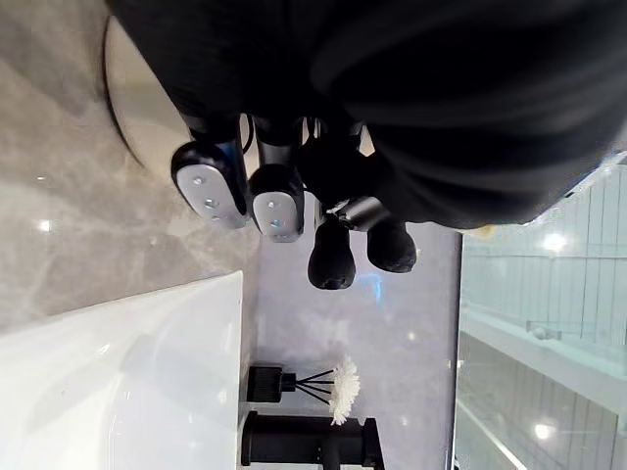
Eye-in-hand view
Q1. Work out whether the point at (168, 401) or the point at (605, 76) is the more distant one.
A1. The point at (168, 401), it's more distant.

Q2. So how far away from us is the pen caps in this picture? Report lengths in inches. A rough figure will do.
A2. The camera can't see the pen caps from here.

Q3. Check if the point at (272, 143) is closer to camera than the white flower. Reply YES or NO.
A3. YES

